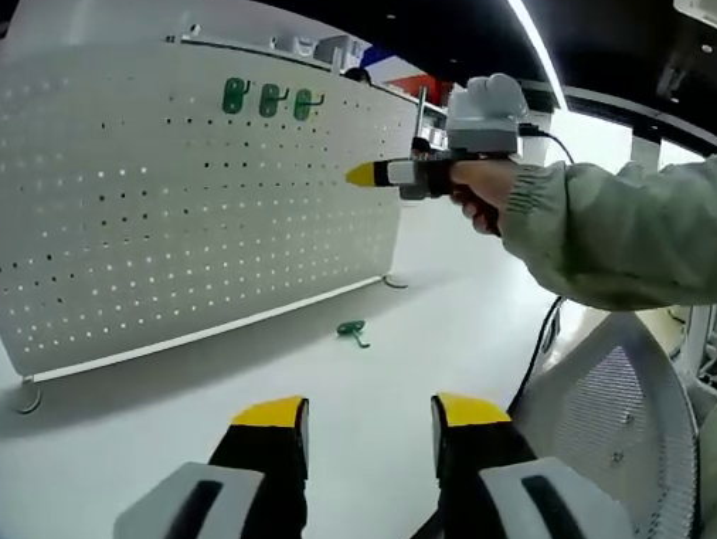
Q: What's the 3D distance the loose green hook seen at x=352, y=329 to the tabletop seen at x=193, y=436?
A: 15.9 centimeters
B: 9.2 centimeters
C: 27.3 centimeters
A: C
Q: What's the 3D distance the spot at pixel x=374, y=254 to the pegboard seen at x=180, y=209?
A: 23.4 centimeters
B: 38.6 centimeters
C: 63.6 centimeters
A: B
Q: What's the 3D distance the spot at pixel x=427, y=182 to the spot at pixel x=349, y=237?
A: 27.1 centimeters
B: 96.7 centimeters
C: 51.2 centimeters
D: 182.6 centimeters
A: A
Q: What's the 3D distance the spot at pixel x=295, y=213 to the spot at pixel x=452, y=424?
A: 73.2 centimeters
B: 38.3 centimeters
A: B
